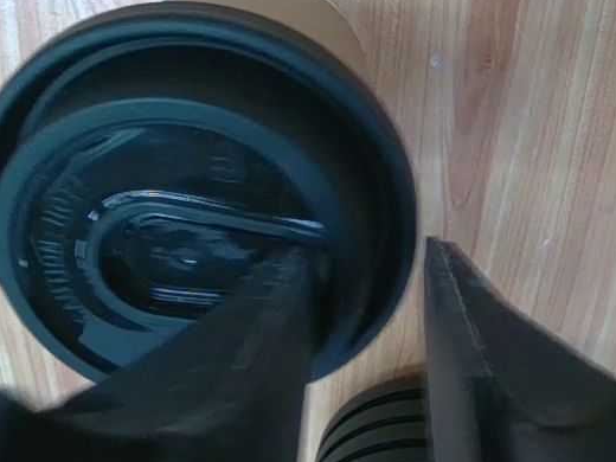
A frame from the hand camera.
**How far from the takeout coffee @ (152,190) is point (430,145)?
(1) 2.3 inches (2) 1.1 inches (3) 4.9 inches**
(3)

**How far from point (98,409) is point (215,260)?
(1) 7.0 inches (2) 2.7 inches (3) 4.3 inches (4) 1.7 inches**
(2)

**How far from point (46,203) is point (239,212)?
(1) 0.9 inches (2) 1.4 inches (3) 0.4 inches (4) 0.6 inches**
(2)

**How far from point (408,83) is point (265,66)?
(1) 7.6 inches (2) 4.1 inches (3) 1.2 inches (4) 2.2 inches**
(2)

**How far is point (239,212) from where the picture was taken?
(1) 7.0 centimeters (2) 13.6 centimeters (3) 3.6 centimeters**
(2)

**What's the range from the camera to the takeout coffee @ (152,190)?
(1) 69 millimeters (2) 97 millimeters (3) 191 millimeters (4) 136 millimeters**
(4)

